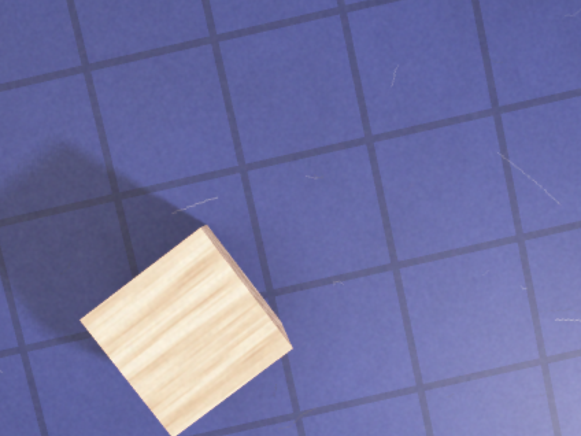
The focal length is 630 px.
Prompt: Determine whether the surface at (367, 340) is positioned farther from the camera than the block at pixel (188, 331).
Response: Yes

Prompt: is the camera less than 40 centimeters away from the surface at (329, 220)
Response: Yes

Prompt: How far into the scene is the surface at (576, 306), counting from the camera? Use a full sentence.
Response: The camera sees the surface at (576, 306) at a depth of 27.8 centimeters.

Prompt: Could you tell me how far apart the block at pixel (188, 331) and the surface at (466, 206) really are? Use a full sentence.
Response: The actual distance between the block at pixel (188, 331) and the surface at (466, 206) is close to 13.2 centimeters.

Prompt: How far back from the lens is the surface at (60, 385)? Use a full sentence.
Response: The estimated depth of the surface at (60, 385) from the camera is 25.8 centimeters.

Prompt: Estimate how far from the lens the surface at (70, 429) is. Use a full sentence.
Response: The estimated depth of the surface at (70, 429) from the camera is 25.8 centimeters.

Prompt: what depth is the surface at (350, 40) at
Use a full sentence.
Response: Along the camera's viewing axis, the surface at (350, 40) is 26.8 centimeters out.

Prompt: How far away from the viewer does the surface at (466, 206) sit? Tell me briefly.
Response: The surface at (466, 206) is at a depth of 27.3 centimeters.

